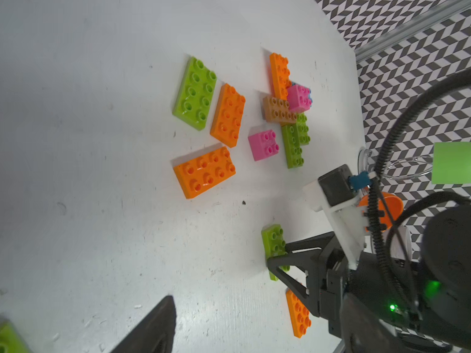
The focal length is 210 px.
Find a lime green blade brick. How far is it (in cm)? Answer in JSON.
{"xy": [196, 89], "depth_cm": 21.4}
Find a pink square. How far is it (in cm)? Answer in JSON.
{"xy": [262, 141], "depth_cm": 26.6}
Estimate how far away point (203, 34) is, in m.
0.239
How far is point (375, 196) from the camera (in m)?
0.196
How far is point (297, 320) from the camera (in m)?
0.299
